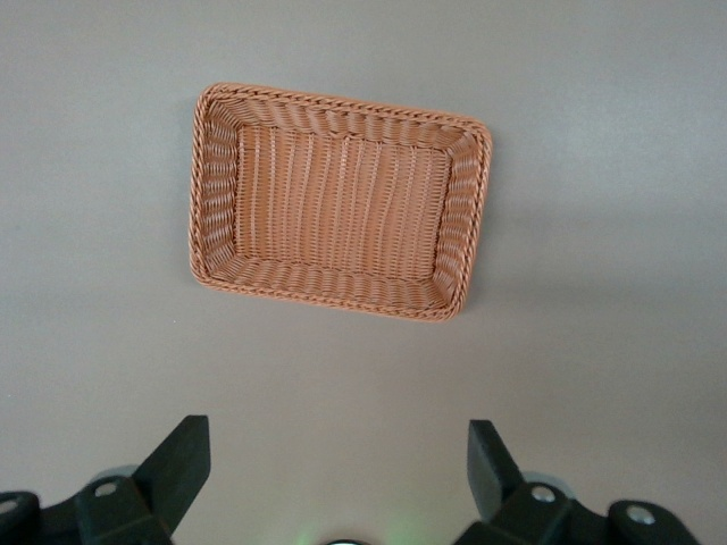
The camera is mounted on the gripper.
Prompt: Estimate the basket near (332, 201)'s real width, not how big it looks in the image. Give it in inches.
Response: 9.5 in

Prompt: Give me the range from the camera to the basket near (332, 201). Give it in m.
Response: 0.578 m

